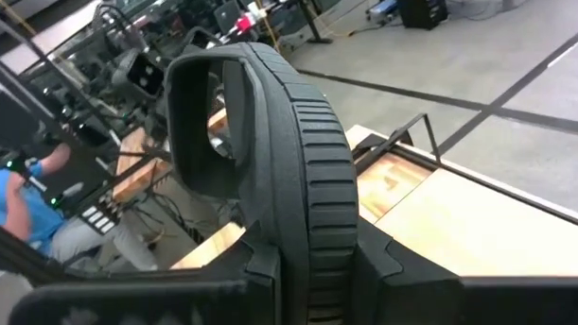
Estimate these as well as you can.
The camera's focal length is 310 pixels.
the strap depth from viewpoint - 7 centimeters.
